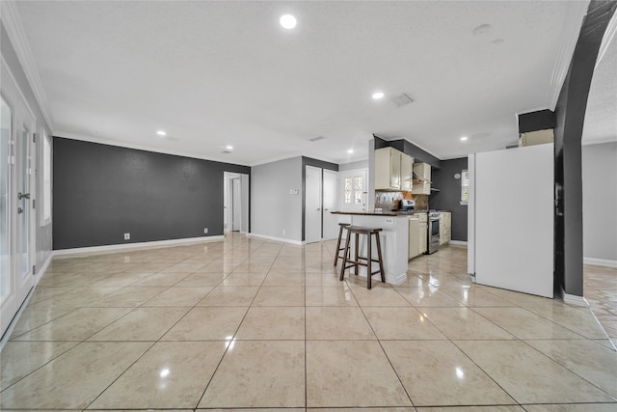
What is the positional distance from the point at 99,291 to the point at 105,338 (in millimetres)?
1293

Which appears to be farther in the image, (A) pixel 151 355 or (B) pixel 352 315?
(B) pixel 352 315

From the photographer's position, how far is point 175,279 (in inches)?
127

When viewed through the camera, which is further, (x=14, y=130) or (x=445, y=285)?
(x=445, y=285)

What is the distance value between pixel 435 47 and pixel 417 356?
100 inches

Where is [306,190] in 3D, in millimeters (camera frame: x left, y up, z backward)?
(67, 429, -6301)

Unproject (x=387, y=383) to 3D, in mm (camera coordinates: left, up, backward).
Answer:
(-468, -1057, -1350)

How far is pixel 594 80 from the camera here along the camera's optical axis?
262cm

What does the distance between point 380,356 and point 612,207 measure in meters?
5.97

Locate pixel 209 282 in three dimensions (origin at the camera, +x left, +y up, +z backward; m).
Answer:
(1.36, -1.04, -3.11)

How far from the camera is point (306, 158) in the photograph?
634 cm

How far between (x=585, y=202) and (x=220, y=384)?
6.93 m

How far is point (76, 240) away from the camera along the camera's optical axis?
471 cm

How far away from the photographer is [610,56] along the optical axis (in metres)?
2.21

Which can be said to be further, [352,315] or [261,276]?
[261,276]

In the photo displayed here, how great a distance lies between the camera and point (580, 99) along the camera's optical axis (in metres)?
2.23

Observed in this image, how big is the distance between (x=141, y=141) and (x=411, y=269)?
247 inches

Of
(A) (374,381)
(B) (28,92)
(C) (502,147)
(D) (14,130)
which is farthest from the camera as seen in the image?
(C) (502,147)

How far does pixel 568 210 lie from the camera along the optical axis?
8.07ft

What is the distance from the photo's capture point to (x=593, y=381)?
1.37 meters

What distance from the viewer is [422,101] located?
3098mm

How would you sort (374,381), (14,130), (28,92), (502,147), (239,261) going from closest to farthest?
1. (374,381)
2. (14,130)
3. (28,92)
4. (239,261)
5. (502,147)

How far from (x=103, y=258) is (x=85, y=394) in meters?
4.22
